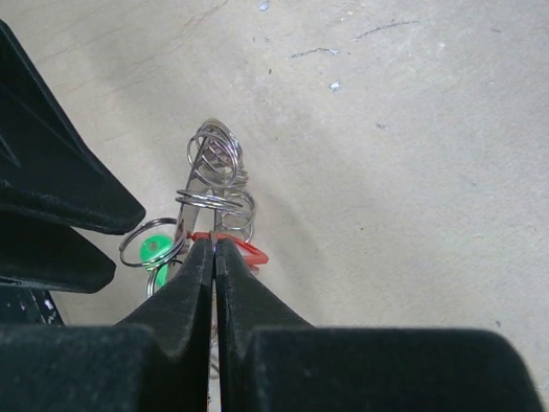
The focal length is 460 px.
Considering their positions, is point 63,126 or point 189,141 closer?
point 63,126

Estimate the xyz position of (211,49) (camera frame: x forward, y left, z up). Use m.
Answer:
(0.289, 0.041, 0.101)

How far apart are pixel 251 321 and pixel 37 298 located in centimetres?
26.6

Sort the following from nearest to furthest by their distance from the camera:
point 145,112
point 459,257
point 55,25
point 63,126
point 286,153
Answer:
1. point 63,126
2. point 459,257
3. point 286,153
4. point 145,112
5. point 55,25

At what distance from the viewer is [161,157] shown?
0.288m

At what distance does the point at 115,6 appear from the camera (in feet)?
1.010

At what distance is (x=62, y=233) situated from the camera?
0.143m

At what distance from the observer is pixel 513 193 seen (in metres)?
0.247

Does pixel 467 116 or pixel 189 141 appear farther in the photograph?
pixel 189 141

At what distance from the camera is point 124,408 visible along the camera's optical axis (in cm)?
3.0

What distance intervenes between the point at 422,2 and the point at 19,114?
230 mm

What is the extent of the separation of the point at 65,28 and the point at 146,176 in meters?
0.134

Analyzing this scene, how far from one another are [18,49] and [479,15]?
23.7cm

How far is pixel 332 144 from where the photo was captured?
0.878 ft

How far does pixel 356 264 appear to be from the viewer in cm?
25.8

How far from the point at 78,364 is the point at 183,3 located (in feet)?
1.010

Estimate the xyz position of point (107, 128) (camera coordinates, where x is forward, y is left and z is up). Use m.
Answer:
(0.299, 0.115, 0.053)

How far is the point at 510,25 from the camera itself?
0.256 metres

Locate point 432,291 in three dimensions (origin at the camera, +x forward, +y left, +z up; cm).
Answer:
(24.9, -8.1, -4.5)

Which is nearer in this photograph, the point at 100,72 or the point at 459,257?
the point at 459,257

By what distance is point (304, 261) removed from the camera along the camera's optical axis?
0.263 meters

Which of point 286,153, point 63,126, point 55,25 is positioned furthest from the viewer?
point 55,25

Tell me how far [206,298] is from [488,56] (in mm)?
230
